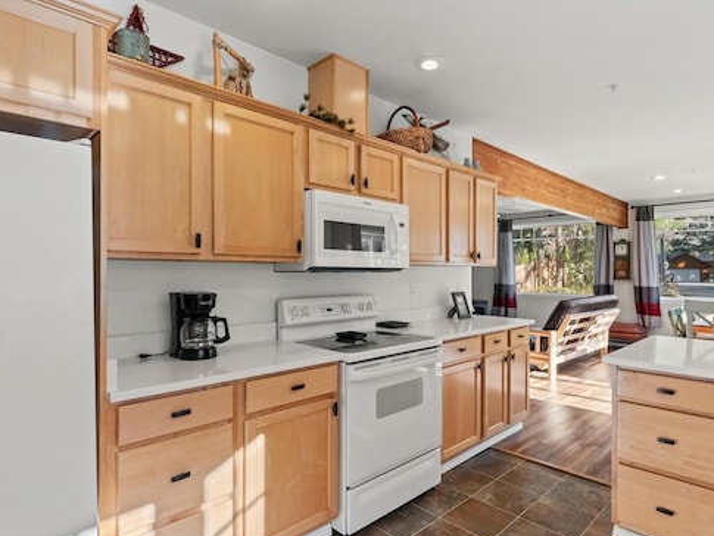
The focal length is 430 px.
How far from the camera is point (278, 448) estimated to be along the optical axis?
6.28 ft

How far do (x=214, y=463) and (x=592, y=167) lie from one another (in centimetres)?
503

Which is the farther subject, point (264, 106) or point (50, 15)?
point (264, 106)

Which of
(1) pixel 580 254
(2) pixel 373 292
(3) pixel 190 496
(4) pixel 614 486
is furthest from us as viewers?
(1) pixel 580 254

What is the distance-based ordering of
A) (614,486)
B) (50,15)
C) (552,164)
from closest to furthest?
(50,15) → (614,486) → (552,164)

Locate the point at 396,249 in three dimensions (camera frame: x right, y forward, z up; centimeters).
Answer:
(27, 276, 12)

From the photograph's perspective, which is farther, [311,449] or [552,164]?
[552,164]

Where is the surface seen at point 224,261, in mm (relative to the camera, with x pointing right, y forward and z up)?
(-638, 2126, 32)

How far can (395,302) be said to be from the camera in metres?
3.28

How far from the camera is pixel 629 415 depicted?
1925 millimetres

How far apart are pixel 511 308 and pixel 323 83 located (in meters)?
6.45

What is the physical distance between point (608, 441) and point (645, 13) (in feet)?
9.46

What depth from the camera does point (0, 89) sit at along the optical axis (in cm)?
133

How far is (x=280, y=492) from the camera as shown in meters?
1.92

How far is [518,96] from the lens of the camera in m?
2.98

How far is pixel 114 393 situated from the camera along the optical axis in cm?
149

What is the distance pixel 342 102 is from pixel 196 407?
72.7 inches

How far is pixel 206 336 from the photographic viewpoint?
2.05 meters

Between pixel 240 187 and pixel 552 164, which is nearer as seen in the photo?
pixel 240 187

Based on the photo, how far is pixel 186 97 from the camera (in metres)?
1.94

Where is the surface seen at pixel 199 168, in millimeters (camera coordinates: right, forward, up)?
(-703, 1980, 448)

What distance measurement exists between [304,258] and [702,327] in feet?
15.9

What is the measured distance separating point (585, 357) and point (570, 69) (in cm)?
486
